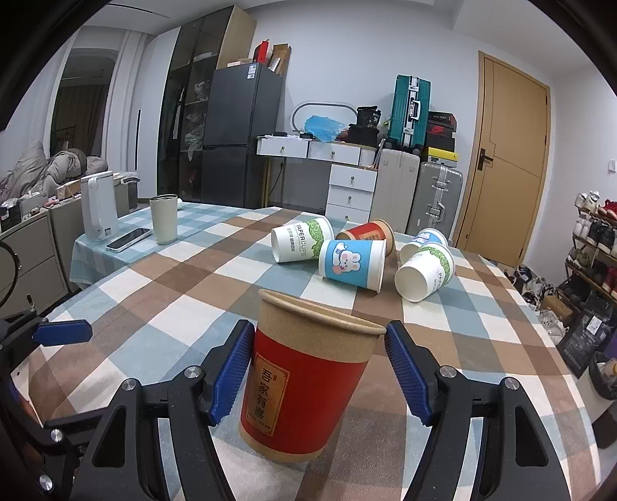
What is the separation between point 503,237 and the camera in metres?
1.928

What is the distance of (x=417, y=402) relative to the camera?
6.7cm

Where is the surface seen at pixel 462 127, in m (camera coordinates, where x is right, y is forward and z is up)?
(1.358, 1.641, 1.313)

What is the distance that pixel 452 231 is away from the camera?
6.824ft

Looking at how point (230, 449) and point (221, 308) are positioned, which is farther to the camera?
point (221, 308)

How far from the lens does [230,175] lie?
72.77 inches

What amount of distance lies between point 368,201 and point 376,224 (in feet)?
4.644

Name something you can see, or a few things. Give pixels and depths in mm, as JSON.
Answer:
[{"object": "red cup", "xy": [308, 379], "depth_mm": 90}]

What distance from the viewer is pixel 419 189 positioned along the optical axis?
1.581m

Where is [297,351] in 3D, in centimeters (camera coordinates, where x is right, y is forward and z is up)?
(-0.9, 9.0, -3.4)

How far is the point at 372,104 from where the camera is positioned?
1.761 meters

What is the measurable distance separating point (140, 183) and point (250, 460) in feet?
10.258

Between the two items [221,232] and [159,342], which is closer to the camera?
[159,342]

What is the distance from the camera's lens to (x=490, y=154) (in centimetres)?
166.7

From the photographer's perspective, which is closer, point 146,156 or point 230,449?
point 230,449

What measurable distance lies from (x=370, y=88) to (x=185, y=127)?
186.3cm

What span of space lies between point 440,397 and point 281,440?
7.7 centimetres

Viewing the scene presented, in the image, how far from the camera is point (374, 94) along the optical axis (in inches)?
67.32
